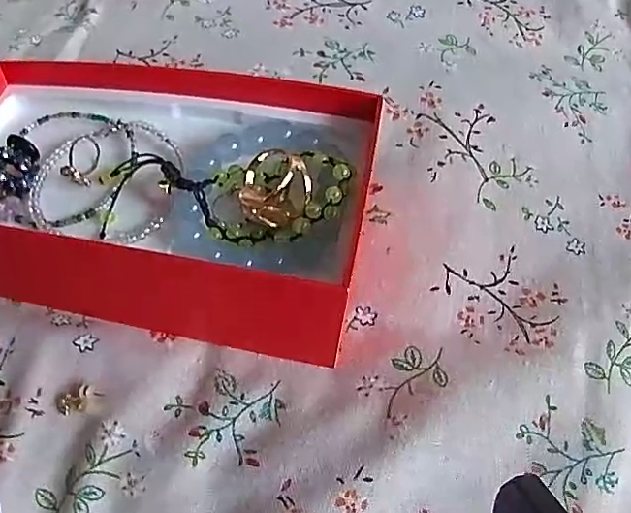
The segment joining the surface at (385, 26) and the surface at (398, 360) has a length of 0.205 metres.
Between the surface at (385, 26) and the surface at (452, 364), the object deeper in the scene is the surface at (385, 26).
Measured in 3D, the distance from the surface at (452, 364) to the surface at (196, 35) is 0.235 metres.
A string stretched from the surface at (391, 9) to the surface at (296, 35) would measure 0.062 metres.
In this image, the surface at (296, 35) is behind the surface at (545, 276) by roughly 0.083 metres.
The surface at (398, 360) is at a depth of 0.222 metres.
